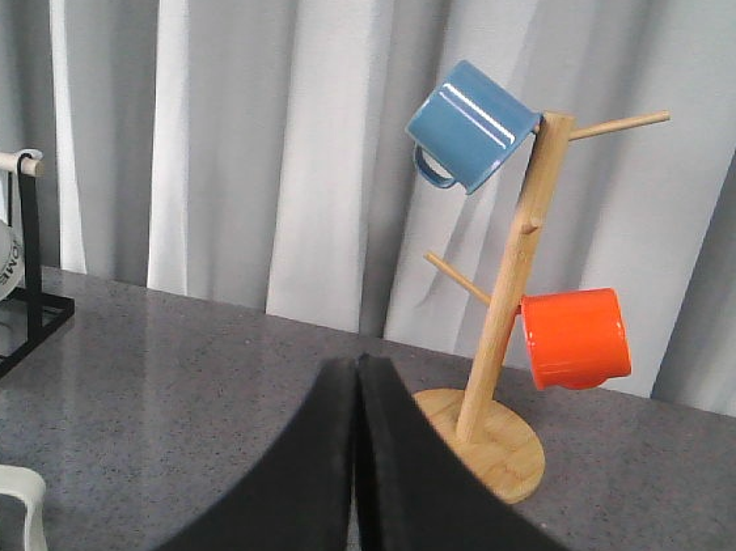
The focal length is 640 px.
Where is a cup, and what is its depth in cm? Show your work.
Position in the image: (470, 123)
Edge pixels: (427, 98), (501, 162)
Apparent size = sqrt((501 - 427)**2 + (162 - 98)**2) = 98 px
Real size ~ 6.6 cm
Depth = focal length * real size / apparent size = 640 * 6.6 / 98 = 43.1 cm
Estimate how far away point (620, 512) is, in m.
0.514
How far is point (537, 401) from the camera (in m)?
0.634
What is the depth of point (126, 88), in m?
0.662
